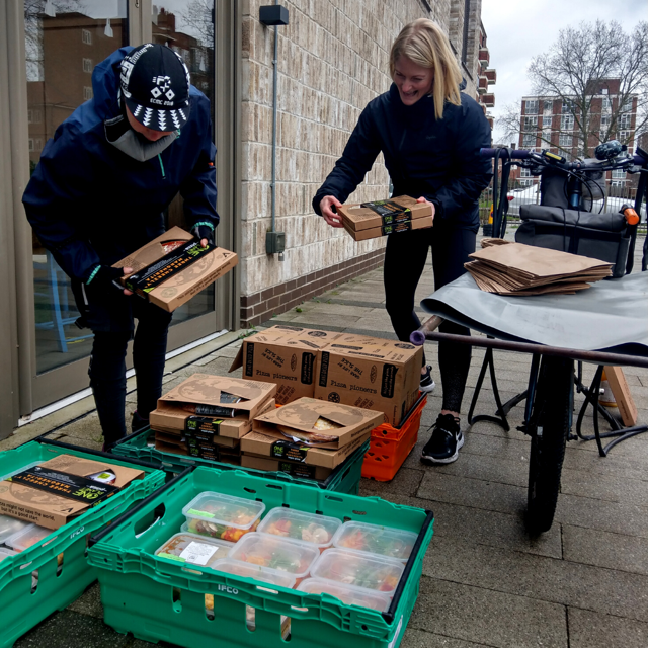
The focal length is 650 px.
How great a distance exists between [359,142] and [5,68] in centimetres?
175

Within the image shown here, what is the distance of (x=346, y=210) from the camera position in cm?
294

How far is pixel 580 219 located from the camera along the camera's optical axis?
303cm

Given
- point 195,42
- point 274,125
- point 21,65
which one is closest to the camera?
point 21,65

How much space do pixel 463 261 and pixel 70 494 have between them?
2.10 metres

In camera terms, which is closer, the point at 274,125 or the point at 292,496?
the point at 292,496

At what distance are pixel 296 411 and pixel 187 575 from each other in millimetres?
1029

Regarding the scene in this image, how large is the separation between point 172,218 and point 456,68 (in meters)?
2.51

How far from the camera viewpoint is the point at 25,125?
10.5 feet

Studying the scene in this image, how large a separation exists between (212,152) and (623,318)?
1.85 meters

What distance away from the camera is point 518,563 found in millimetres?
2369

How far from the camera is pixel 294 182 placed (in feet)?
21.3

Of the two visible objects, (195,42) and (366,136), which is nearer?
(366,136)

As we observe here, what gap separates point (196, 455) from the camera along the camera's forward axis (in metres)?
2.65

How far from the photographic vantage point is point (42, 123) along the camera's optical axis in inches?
135

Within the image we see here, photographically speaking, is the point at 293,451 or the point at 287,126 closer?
the point at 293,451

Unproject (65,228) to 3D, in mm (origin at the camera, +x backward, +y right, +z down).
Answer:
(-2451, -979, -362)

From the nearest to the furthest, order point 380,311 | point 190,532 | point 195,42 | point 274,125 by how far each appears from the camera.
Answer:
point 190,532, point 195,42, point 274,125, point 380,311

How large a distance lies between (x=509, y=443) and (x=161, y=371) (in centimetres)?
188

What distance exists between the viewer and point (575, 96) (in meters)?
37.4

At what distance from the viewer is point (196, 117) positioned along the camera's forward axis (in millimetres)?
2646

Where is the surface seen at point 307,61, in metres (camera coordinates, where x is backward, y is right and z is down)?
(-6.64, -0.17, -2.69)

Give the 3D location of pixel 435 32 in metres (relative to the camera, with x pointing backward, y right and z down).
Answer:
(-2.96, 0.51, -1.33)
